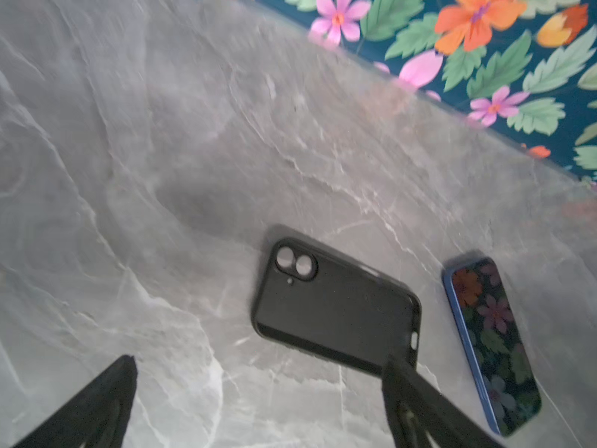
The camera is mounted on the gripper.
the surface at (155, 184) distance from the surface at (231, 225) ... 2.5 inches
the surface at (524, 374) range from camera ... 11.3 inches
the surface at (169, 270) distance from viewpoint ... 6.5 inches
distance between the surface at (172, 109) and the surface at (345, 127) ... 6.6 inches
farther one between the surface at (345, 127) and the surface at (172, 109) ... the surface at (345, 127)
